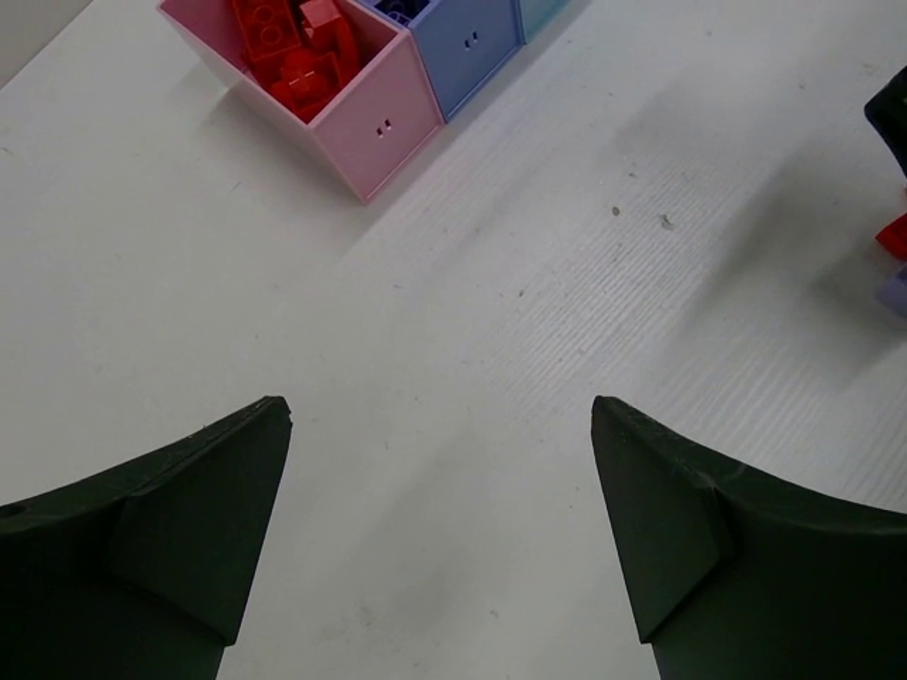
How far left or right of the fingertips is the pink container @ 383,116 (centimeters)? Roughly is fine. Tell me briefly.
Something like 4 centimeters to the left.

Give the along-axis distance from the fingertip plane to the pink container @ 383,116. Measure in centimeters. Roughly is fine. Tell me briefly.
Around 22 centimeters forward.

